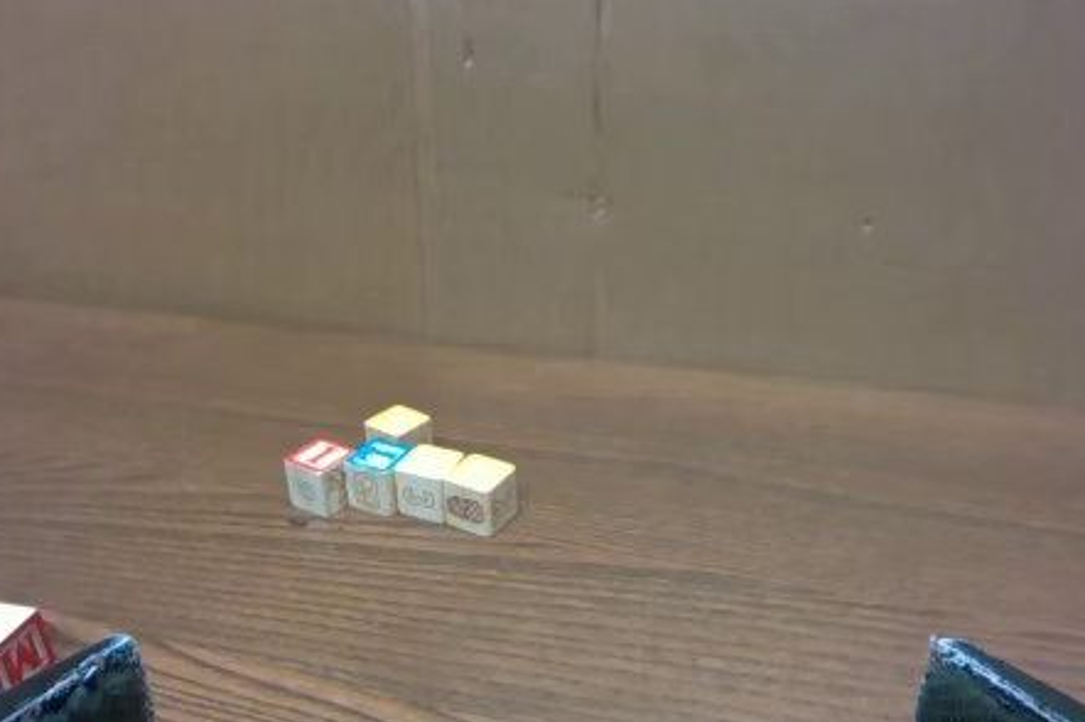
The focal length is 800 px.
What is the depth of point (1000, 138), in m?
0.500
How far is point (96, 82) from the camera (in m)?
0.712
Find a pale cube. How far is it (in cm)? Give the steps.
Pixel: (482, 492)
Endpoints: (481, 455), (481, 534)
Size in pixels = 534 − 455 = 79 px
Real size ≈ 4.3 cm
Distance = focal length × real size ÷ size in pixels = 800 × 4.3 ÷ 79 = 43.5 cm
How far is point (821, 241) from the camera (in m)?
0.559
